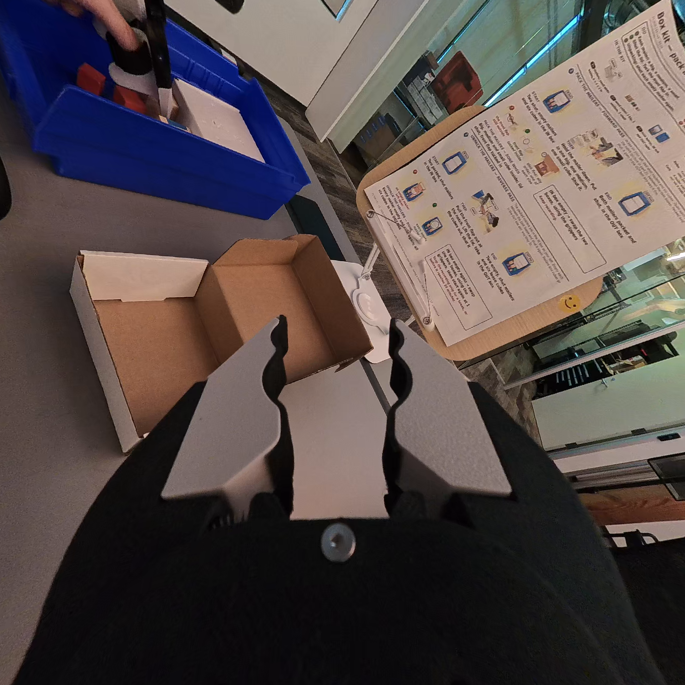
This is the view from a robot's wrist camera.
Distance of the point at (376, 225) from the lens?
44.4 centimeters.
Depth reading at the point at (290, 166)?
45.3 centimeters.
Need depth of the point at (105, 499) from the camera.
6.1 centimeters.
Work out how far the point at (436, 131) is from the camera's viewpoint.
44.0 centimeters.
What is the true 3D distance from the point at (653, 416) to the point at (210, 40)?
544.1 centimeters.
